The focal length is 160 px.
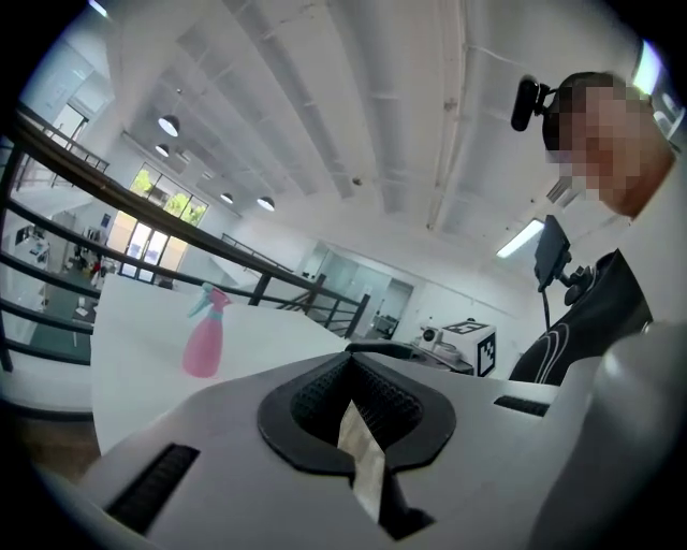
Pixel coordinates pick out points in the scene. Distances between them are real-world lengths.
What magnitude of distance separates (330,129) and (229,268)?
225.37 inches

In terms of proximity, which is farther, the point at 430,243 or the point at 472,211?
the point at 430,243

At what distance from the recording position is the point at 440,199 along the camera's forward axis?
2784mm

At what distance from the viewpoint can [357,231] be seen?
177.81 inches

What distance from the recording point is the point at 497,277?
313.3 centimetres

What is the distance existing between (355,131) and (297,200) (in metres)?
3.511

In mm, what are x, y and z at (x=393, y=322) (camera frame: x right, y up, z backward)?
(1719, -1788, -5731)

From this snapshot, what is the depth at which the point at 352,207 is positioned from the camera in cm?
475.3

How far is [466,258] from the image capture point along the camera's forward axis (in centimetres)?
350.1

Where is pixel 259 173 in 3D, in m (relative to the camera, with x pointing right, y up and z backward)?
(-2.953, 3.413, -4.582)

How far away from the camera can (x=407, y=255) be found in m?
3.964

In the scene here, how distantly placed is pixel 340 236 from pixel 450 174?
124.02 inches

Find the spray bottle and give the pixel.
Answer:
(202, 337)

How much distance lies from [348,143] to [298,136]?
4.216 feet

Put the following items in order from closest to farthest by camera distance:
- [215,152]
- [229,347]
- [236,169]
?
[229,347]
[215,152]
[236,169]

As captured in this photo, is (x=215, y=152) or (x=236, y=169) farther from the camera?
(x=236, y=169)

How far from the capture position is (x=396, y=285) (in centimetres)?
584.8

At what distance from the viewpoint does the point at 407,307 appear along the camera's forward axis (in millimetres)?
5263
